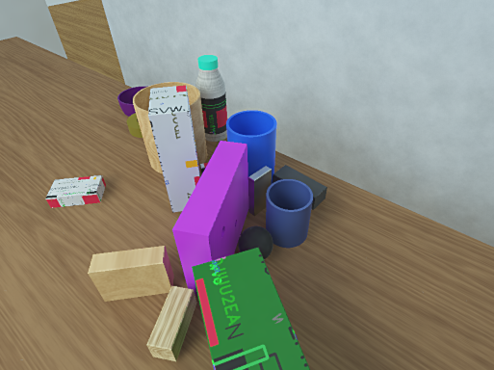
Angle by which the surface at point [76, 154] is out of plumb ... 90 degrees
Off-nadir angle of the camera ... 47 degrees
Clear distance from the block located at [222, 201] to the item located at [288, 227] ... 29 mm
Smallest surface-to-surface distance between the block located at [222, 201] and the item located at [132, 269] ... 18 mm
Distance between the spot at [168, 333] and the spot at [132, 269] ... 68 mm
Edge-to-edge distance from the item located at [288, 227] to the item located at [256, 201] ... 19 mm
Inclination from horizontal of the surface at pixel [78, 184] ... 0 degrees
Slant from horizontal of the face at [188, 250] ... 90 degrees
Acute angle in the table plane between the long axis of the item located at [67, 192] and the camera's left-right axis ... 7 degrees
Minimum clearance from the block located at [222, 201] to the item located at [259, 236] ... 6 mm
